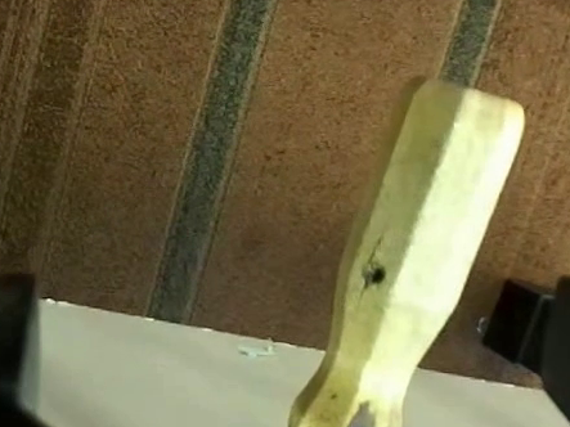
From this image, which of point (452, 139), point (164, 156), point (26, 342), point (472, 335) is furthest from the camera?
point (472, 335)

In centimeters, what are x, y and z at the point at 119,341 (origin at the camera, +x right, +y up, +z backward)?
(-8.8, -6.9, -49.7)

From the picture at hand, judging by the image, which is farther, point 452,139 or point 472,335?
point 472,335

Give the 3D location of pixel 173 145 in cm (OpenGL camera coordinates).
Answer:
(-13.5, 8.1, -112.9)

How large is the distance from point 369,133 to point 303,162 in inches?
3.89

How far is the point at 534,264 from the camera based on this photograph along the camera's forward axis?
1.447m

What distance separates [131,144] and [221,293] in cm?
23.9

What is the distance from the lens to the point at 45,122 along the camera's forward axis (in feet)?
3.441

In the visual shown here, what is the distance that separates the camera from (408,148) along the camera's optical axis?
0.923 ft

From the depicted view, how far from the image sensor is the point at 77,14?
1.031 meters

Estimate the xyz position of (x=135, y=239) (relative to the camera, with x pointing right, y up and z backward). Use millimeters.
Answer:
(-182, -32, -1142)

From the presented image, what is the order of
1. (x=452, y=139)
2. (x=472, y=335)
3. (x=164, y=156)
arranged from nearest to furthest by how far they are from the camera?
(x=452, y=139) < (x=164, y=156) < (x=472, y=335)

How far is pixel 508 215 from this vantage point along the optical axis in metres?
1.400

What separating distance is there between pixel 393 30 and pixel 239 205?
29.1 cm

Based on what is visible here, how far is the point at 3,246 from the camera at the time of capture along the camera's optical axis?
1.068 m

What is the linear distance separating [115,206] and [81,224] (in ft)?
0.150

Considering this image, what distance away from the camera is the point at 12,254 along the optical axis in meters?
1.076

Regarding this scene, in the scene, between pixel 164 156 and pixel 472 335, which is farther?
pixel 472 335

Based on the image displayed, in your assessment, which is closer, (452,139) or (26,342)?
(26,342)

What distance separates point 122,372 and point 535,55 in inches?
39.81

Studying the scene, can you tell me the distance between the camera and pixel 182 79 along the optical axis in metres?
1.110

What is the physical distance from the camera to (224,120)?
115.0cm

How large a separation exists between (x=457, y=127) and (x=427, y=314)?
0.185 ft
